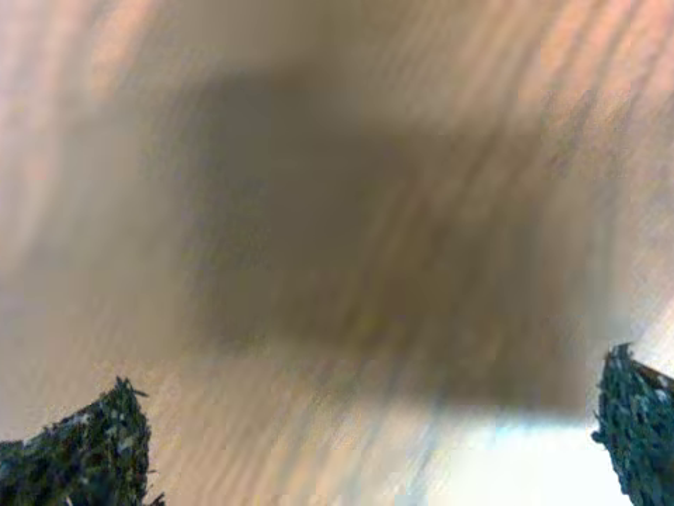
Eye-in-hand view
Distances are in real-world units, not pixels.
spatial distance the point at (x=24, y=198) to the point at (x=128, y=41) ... 6.9 cm.
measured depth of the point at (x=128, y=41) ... 15.8 cm.
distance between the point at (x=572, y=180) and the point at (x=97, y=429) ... 12.1 cm.
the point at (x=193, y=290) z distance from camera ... 14.8 cm.
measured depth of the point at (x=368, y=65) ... 13.2 cm.
